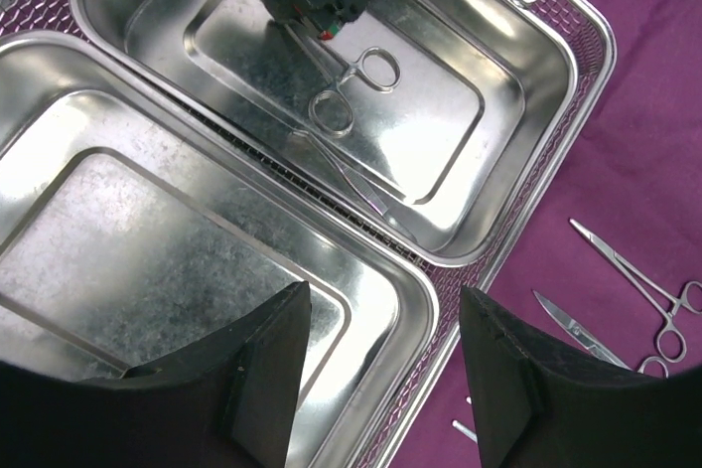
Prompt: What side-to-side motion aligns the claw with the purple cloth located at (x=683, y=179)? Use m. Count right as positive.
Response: +0.235

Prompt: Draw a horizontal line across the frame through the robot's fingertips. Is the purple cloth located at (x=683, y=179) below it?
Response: No.

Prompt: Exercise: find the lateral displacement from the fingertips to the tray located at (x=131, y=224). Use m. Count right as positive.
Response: -0.138

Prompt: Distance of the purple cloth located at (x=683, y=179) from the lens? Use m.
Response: 0.336

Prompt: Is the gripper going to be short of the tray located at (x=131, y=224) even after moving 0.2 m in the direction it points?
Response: No.

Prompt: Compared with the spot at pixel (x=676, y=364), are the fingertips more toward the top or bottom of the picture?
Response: Top.

